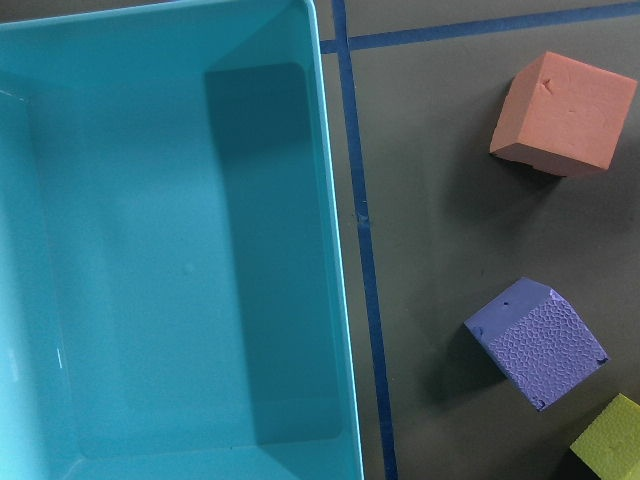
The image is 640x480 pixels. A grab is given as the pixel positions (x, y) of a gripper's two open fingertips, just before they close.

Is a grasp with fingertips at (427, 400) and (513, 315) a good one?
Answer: No

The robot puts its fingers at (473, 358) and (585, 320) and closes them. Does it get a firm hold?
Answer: Yes

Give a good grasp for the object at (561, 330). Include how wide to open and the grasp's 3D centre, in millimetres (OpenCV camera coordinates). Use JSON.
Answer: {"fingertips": [[484, 374], [574, 304]], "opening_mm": 83, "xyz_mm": [153, 71, 341]}

